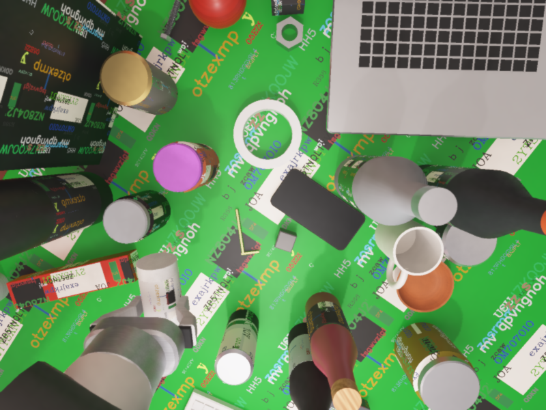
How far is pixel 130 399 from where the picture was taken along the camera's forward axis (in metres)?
0.277

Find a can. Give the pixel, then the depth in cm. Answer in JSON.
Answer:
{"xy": [137, 83], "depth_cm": 45.2}

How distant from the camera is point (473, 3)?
0.532 metres

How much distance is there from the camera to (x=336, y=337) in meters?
0.467

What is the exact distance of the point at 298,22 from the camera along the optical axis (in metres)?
0.533

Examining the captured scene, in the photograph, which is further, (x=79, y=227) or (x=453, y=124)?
(x=453, y=124)

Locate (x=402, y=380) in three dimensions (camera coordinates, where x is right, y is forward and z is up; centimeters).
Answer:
(22.3, 63.0, -30.2)

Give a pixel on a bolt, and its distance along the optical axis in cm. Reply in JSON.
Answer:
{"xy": [170, 22], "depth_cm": 54.6}

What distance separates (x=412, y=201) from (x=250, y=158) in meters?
0.307

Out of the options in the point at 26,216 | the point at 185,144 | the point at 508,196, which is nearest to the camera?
the point at 508,196

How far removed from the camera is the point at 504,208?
350mm

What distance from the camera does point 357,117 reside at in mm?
558

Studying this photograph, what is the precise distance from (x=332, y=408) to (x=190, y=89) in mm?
570

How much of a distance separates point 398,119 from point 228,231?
32.0cm

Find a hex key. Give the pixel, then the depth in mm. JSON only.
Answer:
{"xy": [241, 236], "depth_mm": 596}

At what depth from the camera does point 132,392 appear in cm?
28.2

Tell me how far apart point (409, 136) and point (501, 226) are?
24.8cm

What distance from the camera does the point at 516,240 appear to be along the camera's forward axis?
23.29 inches

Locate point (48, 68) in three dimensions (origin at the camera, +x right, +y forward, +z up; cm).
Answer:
(-23.9, 39.1, 14.5)

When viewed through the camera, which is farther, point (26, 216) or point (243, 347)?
point (243, 347)

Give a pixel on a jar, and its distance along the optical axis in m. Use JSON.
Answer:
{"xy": [185, 166], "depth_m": 0.456}
